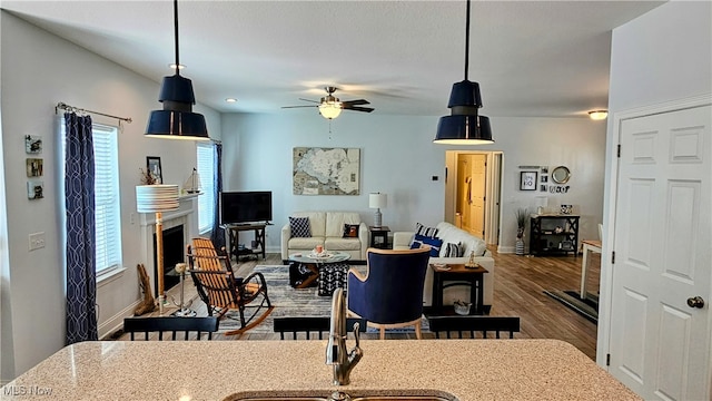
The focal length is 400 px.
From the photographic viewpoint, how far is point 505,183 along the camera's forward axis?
7906mm

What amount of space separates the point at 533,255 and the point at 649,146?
5593 mm

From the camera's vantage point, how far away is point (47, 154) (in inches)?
125

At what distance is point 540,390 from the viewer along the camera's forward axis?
1.38 meters

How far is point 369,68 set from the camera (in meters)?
4.13

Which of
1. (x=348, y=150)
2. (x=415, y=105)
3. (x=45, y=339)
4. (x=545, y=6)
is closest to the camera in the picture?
(x=545, y=6)

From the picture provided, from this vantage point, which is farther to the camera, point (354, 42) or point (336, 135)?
point (336, 135)

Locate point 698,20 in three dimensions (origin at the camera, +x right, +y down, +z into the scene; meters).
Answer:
(1.92, -1.01, 2.26)

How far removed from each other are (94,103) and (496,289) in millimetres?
5302

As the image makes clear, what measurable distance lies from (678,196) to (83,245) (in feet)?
14.3

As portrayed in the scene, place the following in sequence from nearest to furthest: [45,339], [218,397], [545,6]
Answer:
[218,397], [545,6], [45,339]

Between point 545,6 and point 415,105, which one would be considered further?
point 415,105

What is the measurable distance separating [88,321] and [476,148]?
24.0ft

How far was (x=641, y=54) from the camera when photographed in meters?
2.69

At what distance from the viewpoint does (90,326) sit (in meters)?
3.57

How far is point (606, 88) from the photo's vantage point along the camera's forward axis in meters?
5.00

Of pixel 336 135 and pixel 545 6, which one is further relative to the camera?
pixel 336 135

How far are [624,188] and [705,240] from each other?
69 centimetres

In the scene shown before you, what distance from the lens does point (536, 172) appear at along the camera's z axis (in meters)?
7.91

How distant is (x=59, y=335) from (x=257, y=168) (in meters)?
4.85

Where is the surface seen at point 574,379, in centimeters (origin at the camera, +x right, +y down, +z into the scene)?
(80, 65, 147)

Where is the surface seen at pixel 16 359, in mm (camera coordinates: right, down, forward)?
(-2418, 1128, 2863)

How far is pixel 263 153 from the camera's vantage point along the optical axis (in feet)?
25.6
